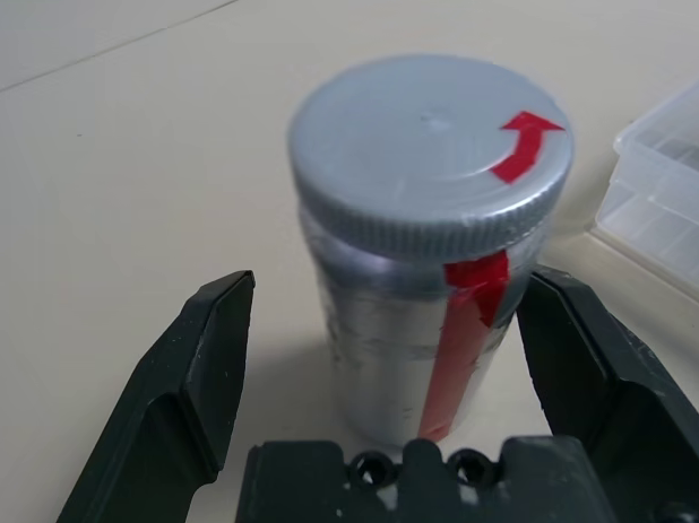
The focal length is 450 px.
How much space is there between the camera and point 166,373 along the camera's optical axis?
8.2 centimetres

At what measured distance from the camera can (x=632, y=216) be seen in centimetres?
21.2

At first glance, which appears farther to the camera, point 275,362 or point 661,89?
point 661,89

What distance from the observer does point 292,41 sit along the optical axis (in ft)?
1.149

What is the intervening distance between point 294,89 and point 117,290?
0.182 metres

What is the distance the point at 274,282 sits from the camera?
0.210m

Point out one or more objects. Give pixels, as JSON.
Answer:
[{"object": "bottle", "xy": [433, 253]}]

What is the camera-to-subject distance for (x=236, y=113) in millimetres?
295

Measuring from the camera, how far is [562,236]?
0.694 ft

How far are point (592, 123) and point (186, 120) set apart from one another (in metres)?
0.250

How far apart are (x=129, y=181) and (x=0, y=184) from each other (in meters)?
0.075

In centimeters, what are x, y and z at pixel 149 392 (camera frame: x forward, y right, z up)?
(7.8, -3.5, -2.3)

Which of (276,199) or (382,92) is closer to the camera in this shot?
(382,92)

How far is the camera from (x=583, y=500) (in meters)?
0.057

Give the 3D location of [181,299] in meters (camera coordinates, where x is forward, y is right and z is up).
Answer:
(0.204, -0.077, -0.018)

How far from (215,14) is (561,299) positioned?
1.317 feet

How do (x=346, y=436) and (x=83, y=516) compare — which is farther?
(x=346, y=436)

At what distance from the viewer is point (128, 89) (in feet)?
1.037
